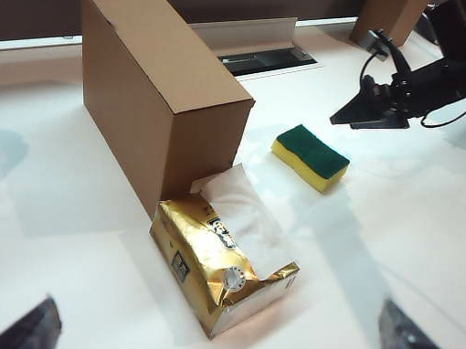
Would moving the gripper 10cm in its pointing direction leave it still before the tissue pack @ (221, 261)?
Yep
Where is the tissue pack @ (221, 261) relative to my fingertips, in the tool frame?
2.8cm to the left, 21.0cm down, 23.1cm forward
